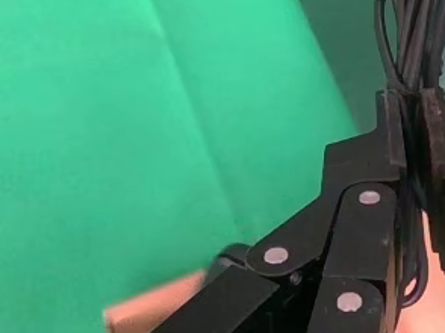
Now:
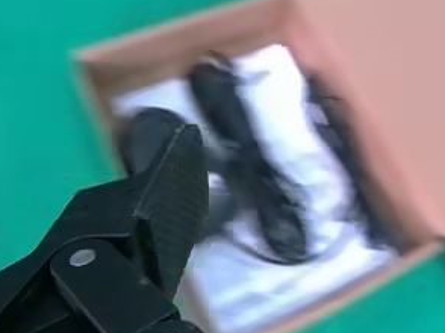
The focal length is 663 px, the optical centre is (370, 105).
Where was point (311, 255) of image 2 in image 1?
out of view
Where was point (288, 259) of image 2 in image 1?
out of view
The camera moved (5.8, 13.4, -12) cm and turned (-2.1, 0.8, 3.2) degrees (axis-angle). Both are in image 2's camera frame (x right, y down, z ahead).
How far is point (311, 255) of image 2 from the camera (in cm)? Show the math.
Same point in image 1: out of view, so can't triangulate
Estimated depth ≈ 50.2 cm
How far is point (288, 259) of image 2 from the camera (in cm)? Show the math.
Same point in image 1: out of view, so can't triangulate
Estimated depth ≈ 49.6 cm
